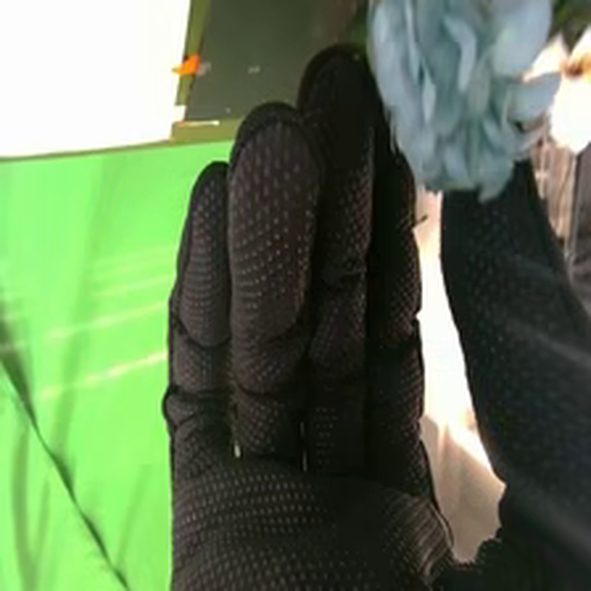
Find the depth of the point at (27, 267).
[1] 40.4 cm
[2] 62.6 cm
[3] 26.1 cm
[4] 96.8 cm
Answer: [4]
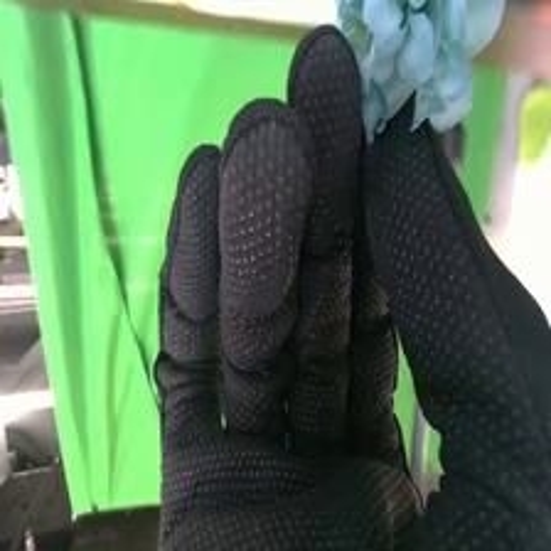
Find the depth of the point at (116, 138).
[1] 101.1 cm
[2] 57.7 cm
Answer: [1]
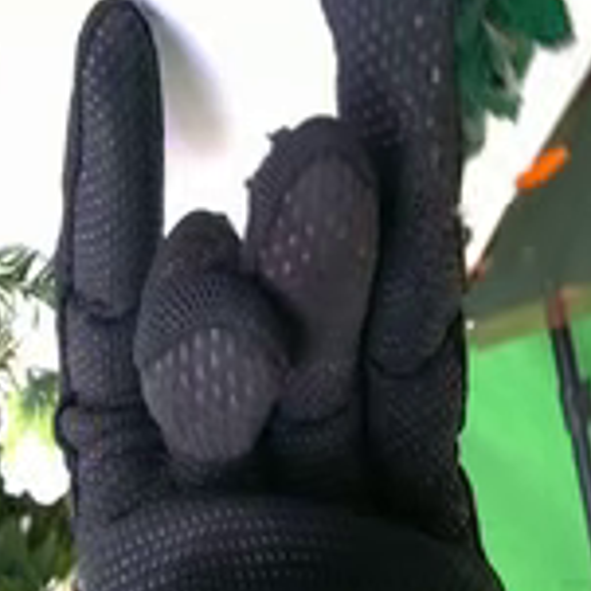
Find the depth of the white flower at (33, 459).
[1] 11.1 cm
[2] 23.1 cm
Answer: [2]
